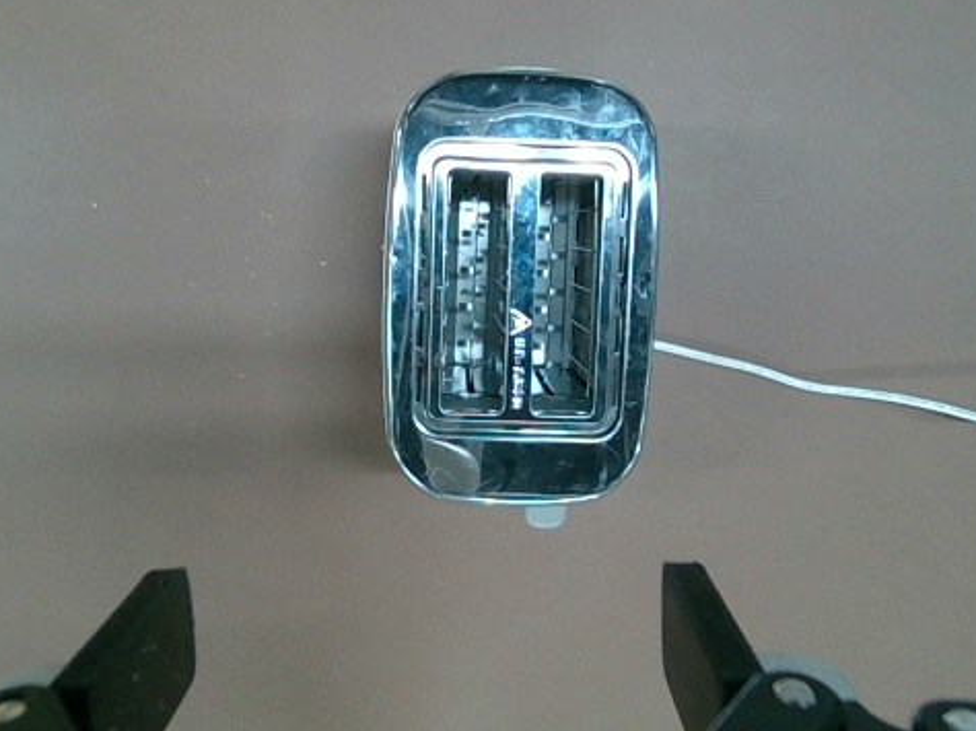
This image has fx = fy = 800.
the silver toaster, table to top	182 mm
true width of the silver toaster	154 mm
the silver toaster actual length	249 mm
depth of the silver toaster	446 mm
